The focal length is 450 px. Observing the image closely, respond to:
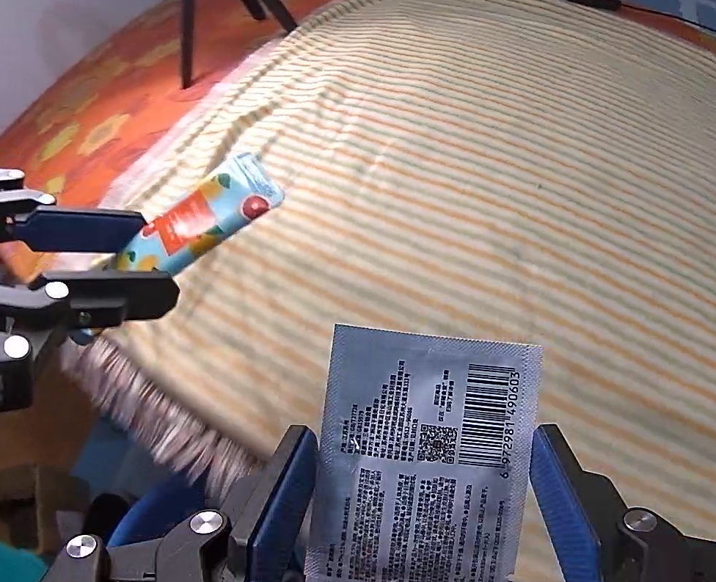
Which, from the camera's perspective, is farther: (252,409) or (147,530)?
(147,530)

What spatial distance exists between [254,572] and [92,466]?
2.060 feet

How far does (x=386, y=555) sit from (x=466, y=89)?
0.979 ft

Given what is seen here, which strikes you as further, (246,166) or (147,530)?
(147,530)

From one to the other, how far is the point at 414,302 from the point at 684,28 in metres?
0.512

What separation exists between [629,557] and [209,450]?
0.608ft

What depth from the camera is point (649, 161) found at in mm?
238

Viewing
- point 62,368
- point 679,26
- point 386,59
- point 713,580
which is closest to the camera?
point 713,580

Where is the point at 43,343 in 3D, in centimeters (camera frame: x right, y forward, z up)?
(-8.8, 10.2, -1.3)

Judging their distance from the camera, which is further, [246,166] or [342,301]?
[342,301]

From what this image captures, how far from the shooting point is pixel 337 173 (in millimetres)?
271

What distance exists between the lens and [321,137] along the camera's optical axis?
295mm

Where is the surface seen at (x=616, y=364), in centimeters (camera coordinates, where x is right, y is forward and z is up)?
(11.6, 17.9, -3.3)

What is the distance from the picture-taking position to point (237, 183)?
166mm

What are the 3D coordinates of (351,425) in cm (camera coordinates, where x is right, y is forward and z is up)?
(-0.2, 11.8, -3.6)

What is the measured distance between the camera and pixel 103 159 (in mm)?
371

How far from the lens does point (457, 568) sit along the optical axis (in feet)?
0.332

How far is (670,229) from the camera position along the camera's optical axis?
0.211m

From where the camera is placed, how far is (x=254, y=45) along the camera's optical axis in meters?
0.429

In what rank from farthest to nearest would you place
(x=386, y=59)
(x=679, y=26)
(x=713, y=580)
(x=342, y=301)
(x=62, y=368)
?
(x=679, y=26)
(x=386, y=59)
(x=62, y=368)
(x=342, y=301)
(x=713, y=580)

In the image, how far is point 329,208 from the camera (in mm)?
255

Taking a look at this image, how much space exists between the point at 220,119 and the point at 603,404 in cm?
32.5

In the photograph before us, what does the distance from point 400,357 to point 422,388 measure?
10 mm
